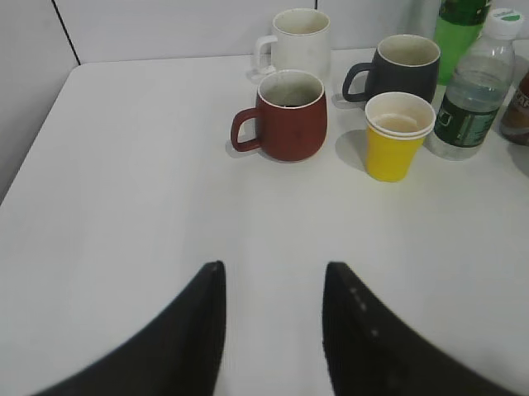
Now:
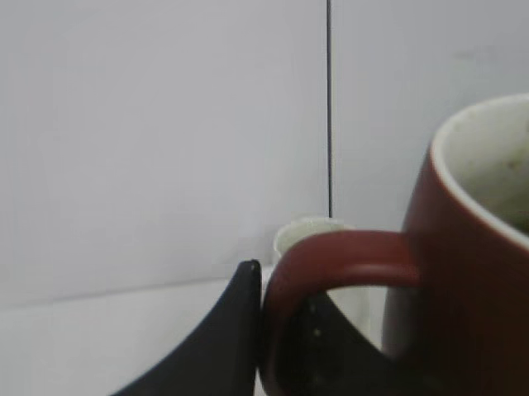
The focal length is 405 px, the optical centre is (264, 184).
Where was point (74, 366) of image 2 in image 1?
[146, 87]
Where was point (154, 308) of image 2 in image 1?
[192, 63]
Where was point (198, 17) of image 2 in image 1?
out of view
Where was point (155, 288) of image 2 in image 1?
[191, 50]
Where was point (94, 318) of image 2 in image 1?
[153, 65]
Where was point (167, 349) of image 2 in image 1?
[202, 82]
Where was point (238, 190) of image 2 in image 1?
out of view
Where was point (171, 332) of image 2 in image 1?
[204, 75]
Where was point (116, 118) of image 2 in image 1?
out of view
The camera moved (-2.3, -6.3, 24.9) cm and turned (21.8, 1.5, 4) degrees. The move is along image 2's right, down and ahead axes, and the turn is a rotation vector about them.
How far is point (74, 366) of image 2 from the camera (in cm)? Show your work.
In image 1: (146, 87)
Lens distortion: small
With the camera's turn undone = (146, 87) rotated by (-21.8, -1.5, -4) degrees = (135, 252)
Parallax in y = 252 − 366 = -114 px
Pixels from centre = 252 − 184 = 68 px
Depth = (focal length × move down − pixels from centre × move ahead) / parallax = (405 × (-6.3) − 68 × 24.9) / (-114) = (-2551.5 − 1693.2) / (-114) = -4244.7 / (-114) = 37.2 cm
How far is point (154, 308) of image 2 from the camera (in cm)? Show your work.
In image 1: (192, 63)
Lens distortion: small
With the camera's turn undone = (192, 63) rotated by (-21.8, -1.5, -4) degrees = (181, 226)
Parallax in y = 226 − 308 = -82 px
Pixels from centre = 226 − 184 = 42 px
Depth = (focal length × move down − pixels from centre × move ahead) / parallax = (405 × (-6.3) − 42 × 24.9) / (-82) = (-2551.5 − 1045.8) / (-82) = -3597.3 / (-82) = 43.9 cm
